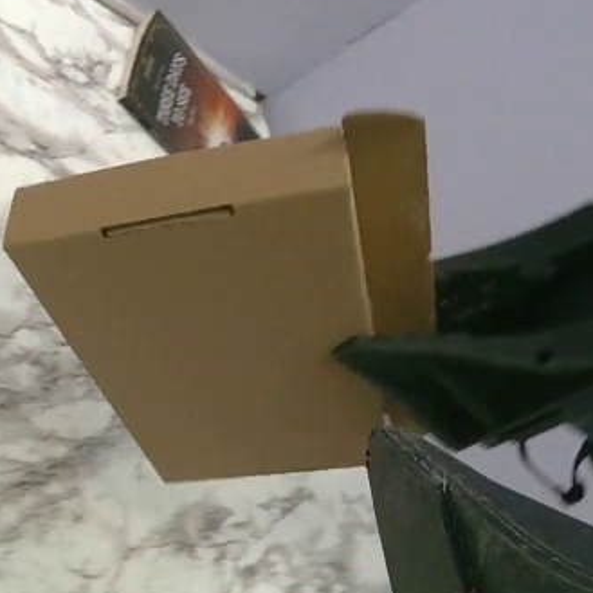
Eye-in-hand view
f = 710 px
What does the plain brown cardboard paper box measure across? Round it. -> 0.15 metres
